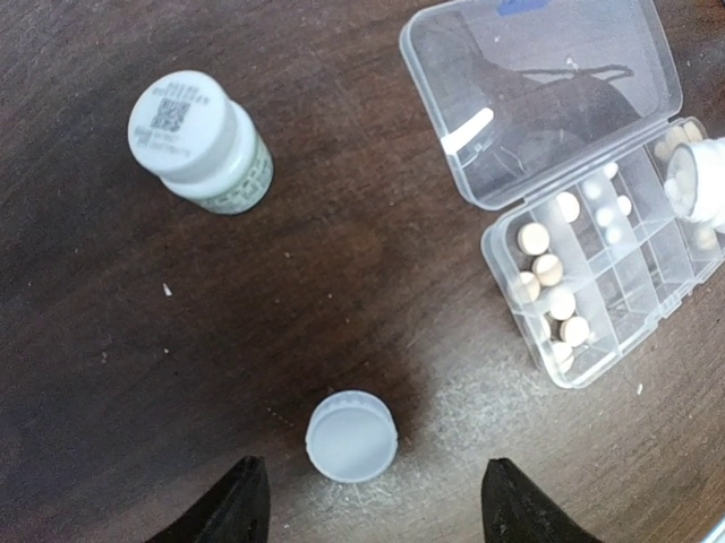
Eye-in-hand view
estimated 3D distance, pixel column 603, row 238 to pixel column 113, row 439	206mm
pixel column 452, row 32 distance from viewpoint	128mm
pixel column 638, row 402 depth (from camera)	135mm
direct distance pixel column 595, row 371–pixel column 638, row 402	47mm
